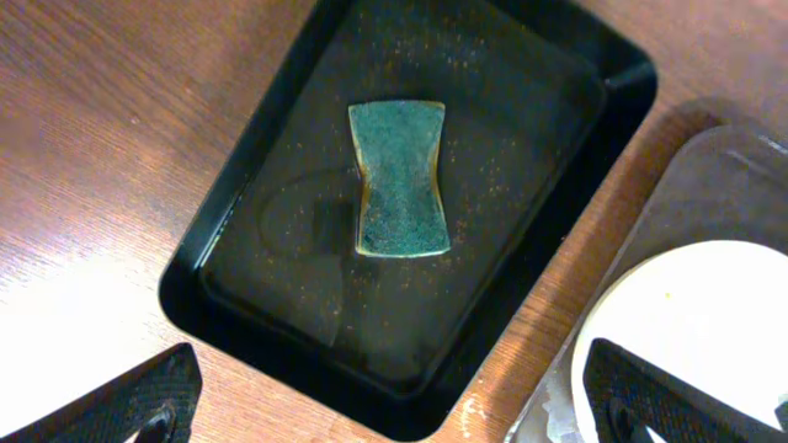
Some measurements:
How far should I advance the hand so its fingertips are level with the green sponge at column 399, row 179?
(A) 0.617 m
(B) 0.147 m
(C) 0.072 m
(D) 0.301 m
(B) 0.147 m

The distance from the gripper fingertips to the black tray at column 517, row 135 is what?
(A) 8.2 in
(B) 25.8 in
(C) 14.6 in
(A) 8.2 in

